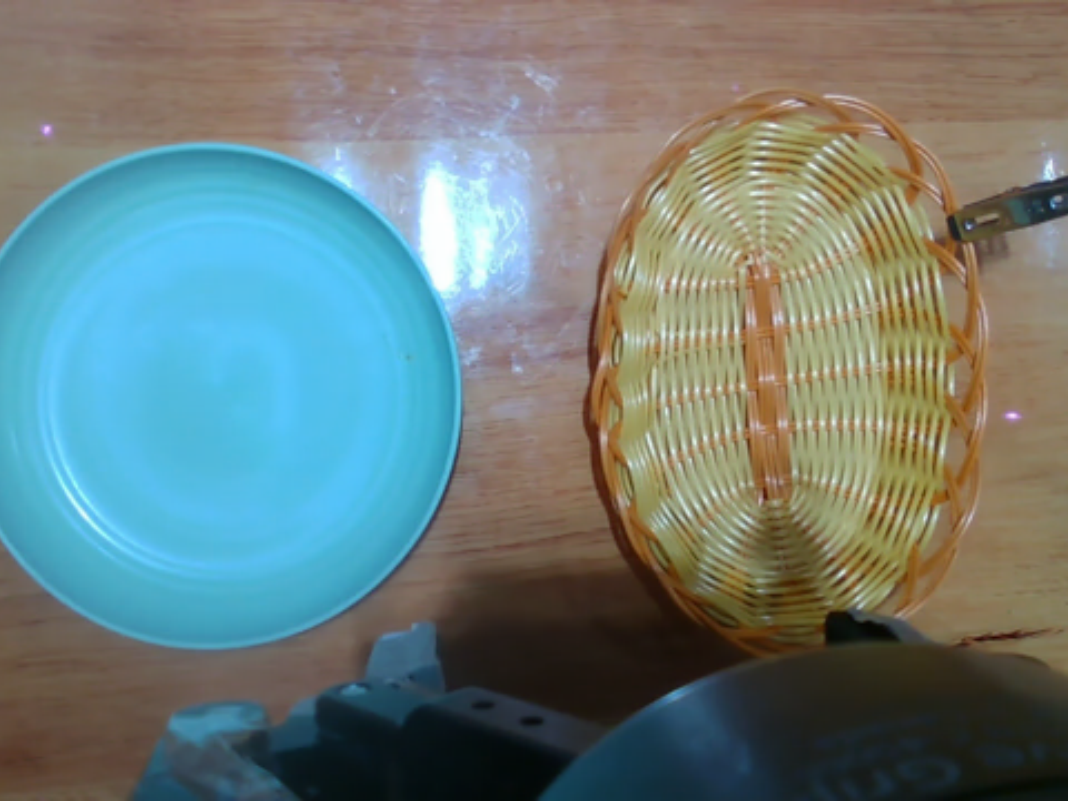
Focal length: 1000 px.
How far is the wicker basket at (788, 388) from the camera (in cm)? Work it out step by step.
Actual span ≈ 14.7 cm
Edges: (598, 367), (982, 378)
Apparent span = √((982 − 598)² + (378 − 367)²) = 384 px
Depth = focal length × actual span / apparent span = 1000 × 14.7 / 384 = 38.3 cm
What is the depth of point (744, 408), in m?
0.415
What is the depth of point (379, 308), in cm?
41.9
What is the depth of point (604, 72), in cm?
42.1
